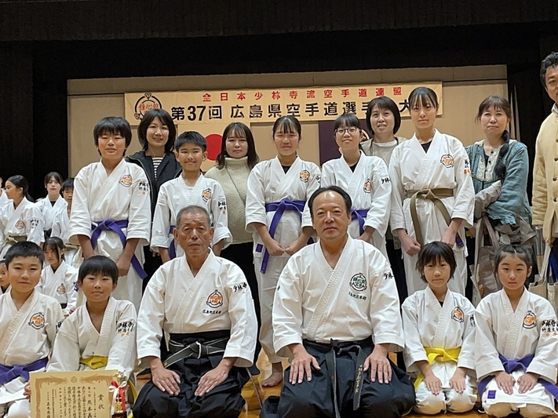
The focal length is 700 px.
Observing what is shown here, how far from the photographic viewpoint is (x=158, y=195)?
439cm

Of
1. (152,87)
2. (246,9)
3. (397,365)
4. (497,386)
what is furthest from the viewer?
(152,87)

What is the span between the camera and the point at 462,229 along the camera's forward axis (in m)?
4.06

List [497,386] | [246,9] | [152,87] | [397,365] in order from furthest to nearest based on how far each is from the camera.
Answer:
[152,87] → [246,9] → [397,365] → [497,386]

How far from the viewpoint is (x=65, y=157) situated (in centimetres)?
1221

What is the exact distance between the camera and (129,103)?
1215cm

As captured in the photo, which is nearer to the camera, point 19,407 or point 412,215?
point 19,407

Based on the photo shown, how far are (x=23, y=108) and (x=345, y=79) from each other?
531cm

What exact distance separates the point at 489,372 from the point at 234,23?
7.99m

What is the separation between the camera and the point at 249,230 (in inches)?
174

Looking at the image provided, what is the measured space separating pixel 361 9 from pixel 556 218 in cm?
699

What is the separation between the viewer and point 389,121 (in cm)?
446

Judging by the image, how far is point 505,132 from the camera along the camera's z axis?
14.4ft

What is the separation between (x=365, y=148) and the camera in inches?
181

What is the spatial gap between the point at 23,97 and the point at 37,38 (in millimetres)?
1391

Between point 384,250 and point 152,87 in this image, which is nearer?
point 384,250

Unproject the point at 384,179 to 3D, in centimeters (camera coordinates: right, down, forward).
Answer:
(63, -17, 410)

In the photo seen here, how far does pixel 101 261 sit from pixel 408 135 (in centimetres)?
876

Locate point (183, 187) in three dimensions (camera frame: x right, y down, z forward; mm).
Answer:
(-575, -133, 4241)

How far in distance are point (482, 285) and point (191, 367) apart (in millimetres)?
1851

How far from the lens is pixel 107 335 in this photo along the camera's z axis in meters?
3.62

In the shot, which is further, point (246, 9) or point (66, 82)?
point (66, 82)

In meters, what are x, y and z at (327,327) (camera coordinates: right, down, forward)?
(0.24, 0.59, 3.46)
